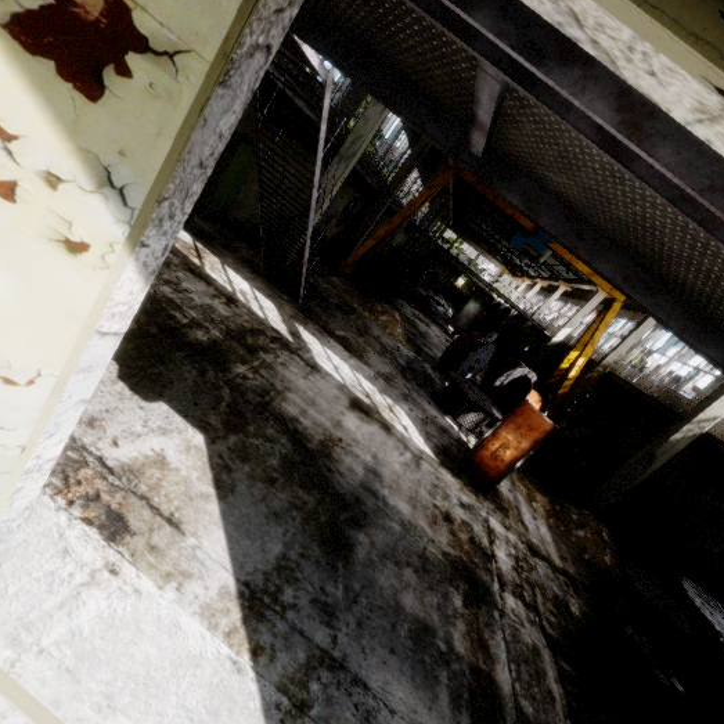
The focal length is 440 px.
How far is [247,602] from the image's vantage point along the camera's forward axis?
12.0ft

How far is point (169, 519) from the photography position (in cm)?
384

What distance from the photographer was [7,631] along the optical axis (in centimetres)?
242

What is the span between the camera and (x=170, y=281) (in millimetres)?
8072

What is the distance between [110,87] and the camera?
122 cm

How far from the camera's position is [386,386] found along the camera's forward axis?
11540mm

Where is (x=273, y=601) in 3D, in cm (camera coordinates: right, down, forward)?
(-82, 221, 387)

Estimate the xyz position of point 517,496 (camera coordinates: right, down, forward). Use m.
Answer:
(3.86, 3.44, 11.24)

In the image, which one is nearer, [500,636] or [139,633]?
[139,633]

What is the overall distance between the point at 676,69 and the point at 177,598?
4026 millimetres

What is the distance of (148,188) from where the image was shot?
1.43 metres

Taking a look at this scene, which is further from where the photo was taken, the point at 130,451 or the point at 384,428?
the point at 384,428

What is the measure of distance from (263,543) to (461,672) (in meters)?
2.66

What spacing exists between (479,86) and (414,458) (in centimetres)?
729

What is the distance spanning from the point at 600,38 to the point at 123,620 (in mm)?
3924

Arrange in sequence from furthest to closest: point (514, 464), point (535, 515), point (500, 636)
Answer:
point (535, 515) → point (514, 464) → point (500, 636)

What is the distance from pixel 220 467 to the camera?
4.87 metres

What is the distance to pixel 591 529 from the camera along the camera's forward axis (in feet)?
37.0

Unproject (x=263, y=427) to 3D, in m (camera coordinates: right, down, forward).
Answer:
(-1.41, 0.95, 6.14)

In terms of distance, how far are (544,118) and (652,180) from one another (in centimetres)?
84

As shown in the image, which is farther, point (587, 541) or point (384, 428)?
point (587, 541)

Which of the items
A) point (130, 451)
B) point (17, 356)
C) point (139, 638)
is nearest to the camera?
point (17, 356)

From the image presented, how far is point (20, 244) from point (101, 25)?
648 mm
